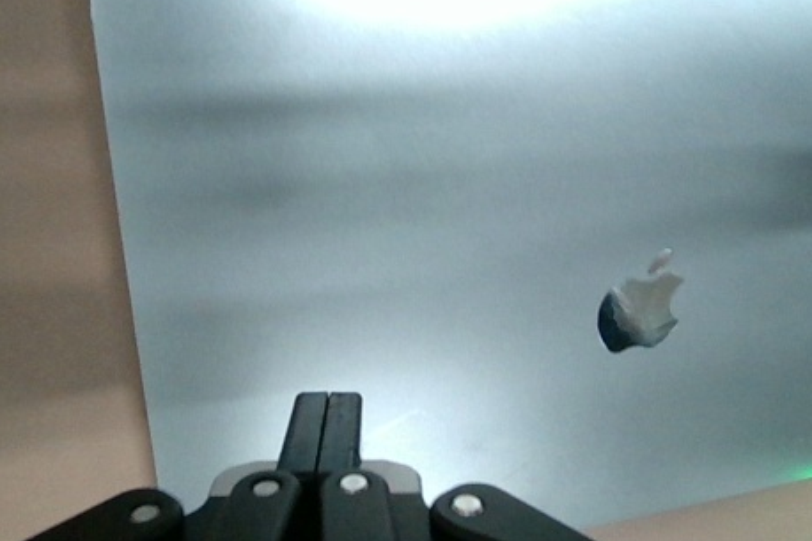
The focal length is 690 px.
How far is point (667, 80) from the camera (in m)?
0.205
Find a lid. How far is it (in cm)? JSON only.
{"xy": [509, 183], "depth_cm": 20.6}
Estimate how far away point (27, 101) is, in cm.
16.1
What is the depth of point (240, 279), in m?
0.193
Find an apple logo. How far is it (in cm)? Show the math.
Position in the image: (639, 305)
Edge pixels: (601, 339), (684, 281)
Apparent size = √((684 - 601)² + (339 - 281)²) = 101 px
Actual size ≈ 3.5 cm
Distance = focal length · actual size / apparent size = 690 · 3.5 / 101 = 23.9 cm
